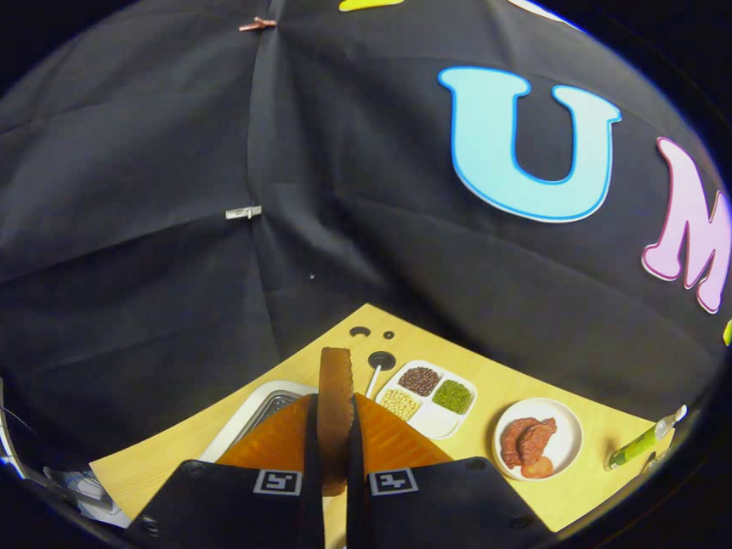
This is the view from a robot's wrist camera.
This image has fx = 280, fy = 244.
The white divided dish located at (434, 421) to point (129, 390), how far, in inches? Roughly 31.4 inches.
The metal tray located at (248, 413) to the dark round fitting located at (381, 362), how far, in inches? Roughly 12.5 inches.
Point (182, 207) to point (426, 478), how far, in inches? Roughly 29.1 inches.
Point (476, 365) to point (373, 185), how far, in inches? Roughly 19.2 inches.
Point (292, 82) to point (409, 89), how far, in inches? Roughly 13.9 inches.
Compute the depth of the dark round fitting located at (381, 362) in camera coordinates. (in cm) Roughly 51.2 centimeters.
